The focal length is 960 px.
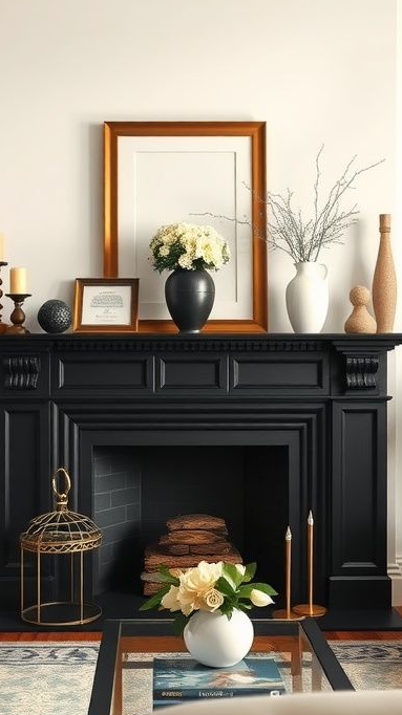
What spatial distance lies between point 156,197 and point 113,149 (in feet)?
0.97

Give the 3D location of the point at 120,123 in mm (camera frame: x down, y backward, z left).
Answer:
(-1076, -4433, 371)

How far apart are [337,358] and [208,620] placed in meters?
2.12

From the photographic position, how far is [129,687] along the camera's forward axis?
98.5 inches

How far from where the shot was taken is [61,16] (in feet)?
14.6

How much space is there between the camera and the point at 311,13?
4.47m

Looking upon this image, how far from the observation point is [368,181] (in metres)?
4.50

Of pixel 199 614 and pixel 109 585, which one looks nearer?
pixel 199 614

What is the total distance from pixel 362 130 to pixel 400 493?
68.0 inches

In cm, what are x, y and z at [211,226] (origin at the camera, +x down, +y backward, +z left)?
(-60, -443, -5)

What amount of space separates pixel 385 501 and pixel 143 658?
2017mm

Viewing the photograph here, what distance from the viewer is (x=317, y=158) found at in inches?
177

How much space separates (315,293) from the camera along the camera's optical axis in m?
4.31

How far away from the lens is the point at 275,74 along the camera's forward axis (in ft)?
14.7

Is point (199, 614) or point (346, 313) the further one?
point (346, 313)

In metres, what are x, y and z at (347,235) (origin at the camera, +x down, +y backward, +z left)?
(-0.57, -4.51, -0.68)

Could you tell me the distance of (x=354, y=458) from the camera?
4.39 metres

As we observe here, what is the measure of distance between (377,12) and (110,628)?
3.10 metres

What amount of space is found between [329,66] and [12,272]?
5.70 ft

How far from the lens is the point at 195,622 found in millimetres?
2469

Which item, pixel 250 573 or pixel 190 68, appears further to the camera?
pixel 190 68
